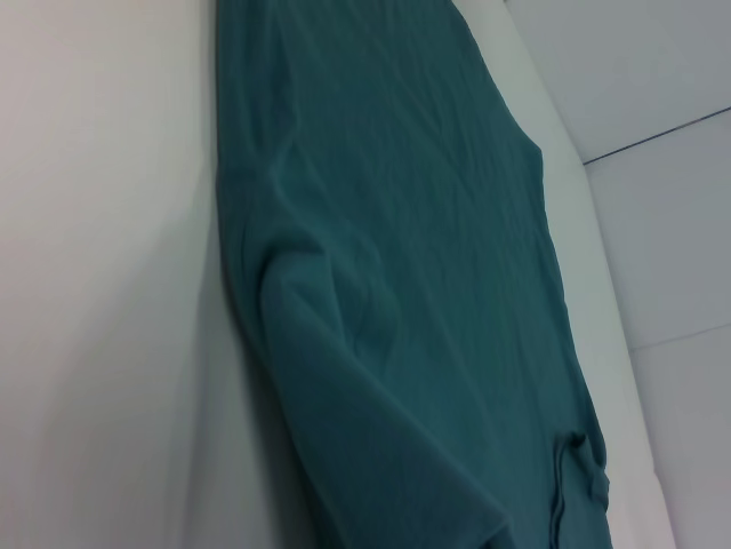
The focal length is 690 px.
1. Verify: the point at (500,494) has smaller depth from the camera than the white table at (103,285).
No.
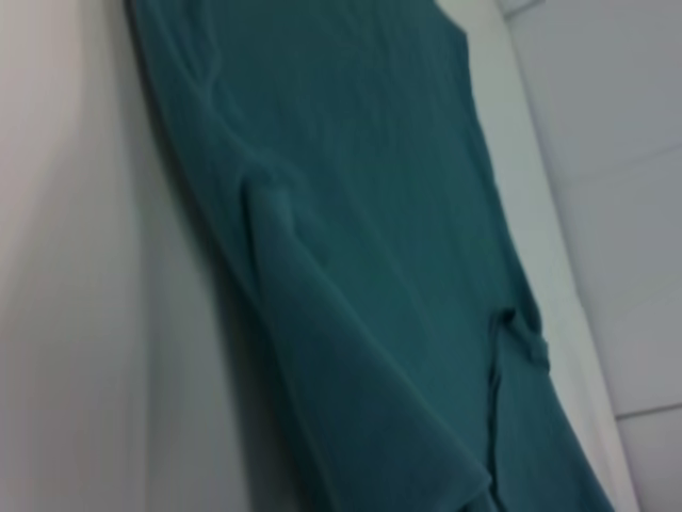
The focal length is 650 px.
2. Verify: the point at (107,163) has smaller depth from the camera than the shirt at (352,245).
Yes.
